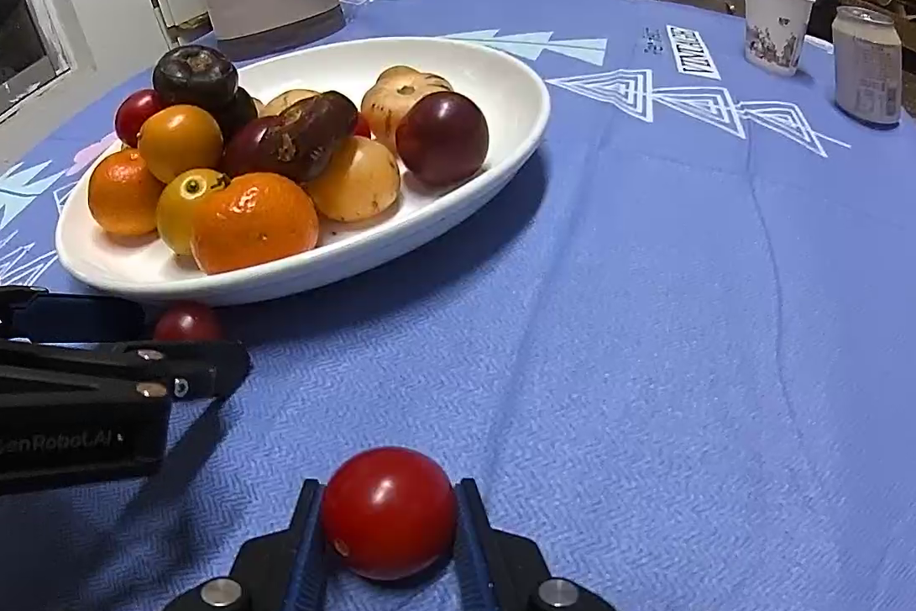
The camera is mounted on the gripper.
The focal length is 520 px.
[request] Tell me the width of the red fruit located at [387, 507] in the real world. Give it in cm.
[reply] Maybe 2.9 cm.
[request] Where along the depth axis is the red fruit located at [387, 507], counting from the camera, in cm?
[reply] Around 10.2 cm.
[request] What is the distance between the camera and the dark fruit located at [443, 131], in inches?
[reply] That's 7.3 in.
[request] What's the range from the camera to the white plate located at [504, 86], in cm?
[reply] Its depth is about 23.9 cm.
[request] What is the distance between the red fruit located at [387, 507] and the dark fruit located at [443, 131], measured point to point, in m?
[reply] My estimate is 0.148 m.
